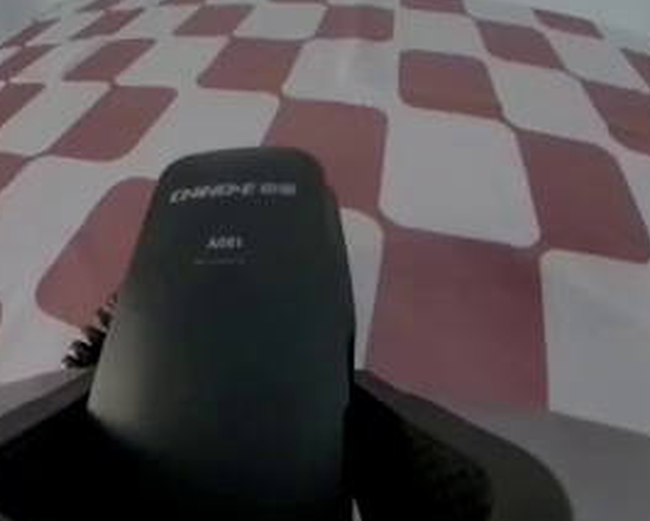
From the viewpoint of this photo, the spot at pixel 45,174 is 17 centimeters away.
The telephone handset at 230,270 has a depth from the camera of 10 centimeters.
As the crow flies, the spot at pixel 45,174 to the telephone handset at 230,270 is 16 centimeters.
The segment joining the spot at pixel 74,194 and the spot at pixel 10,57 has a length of 30 centimeters.
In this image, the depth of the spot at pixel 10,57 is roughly 27 centimeters.
